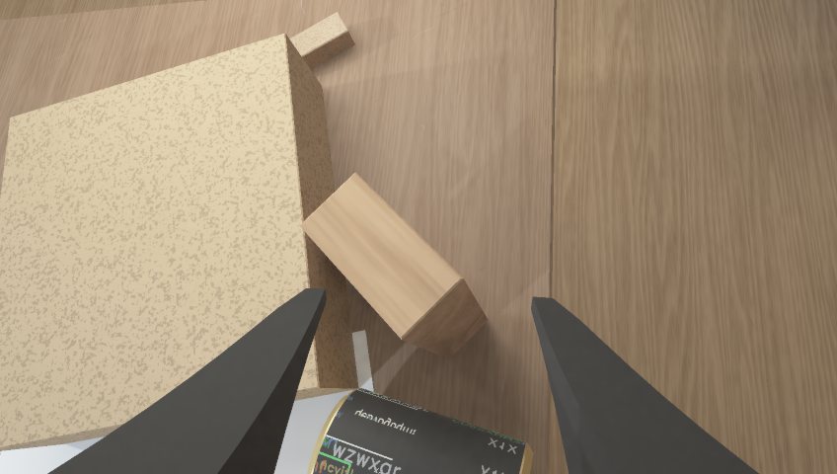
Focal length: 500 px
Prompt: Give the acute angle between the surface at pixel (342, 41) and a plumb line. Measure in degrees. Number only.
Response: 0

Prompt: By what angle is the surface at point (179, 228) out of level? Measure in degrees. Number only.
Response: 0

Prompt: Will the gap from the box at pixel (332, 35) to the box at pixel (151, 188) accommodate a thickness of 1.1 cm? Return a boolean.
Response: True

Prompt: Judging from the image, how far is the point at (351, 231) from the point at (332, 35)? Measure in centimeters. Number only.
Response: 24.8

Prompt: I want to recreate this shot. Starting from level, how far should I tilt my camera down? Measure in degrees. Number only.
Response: 69

